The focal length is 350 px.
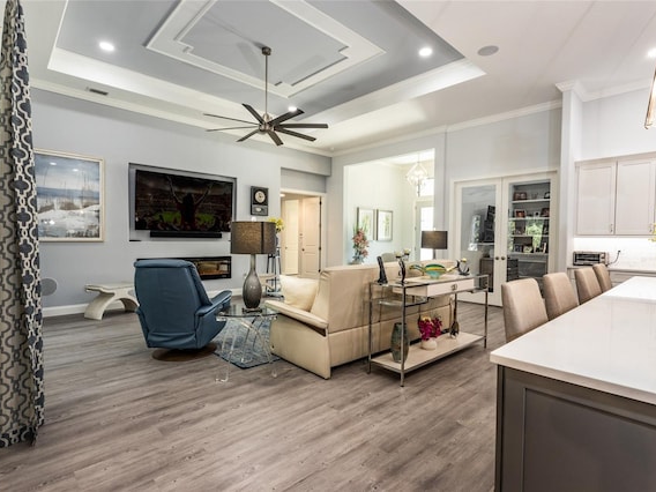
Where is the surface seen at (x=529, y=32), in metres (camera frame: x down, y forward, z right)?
(-2.14, 3.45, 2.02)

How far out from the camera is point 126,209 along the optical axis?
5.60m

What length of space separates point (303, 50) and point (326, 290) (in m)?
3.13

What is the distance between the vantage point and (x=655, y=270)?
13.8ft

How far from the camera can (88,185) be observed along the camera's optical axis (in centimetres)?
521

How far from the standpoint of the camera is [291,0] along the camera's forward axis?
337cm

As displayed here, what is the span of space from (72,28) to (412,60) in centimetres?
401

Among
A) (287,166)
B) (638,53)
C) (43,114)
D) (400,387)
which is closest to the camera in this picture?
(400,387)

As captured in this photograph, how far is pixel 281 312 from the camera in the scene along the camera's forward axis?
320cm

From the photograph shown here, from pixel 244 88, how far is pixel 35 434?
488cm

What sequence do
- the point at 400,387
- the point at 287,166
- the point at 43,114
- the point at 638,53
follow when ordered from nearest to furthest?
the point at 400,387 < the point at 638,53 < the point at 43,114 < the point at 287,166

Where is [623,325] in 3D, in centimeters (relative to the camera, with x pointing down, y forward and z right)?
(32, 140, 120)

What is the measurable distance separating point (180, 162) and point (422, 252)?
20.4 feet

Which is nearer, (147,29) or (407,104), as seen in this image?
(147,29)

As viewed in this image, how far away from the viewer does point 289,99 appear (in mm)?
5817

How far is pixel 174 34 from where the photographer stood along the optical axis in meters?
3.96

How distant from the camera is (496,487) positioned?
1.03 metres

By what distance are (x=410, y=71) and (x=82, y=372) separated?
202 inches

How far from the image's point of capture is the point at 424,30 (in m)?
3.81

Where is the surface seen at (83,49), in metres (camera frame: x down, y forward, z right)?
(-2.45, 4.37, -3.03)

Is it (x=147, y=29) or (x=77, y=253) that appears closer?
(x=147, y=29)

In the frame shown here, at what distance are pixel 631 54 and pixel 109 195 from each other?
7.10 meters

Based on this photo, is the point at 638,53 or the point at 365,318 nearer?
the point at 365,318
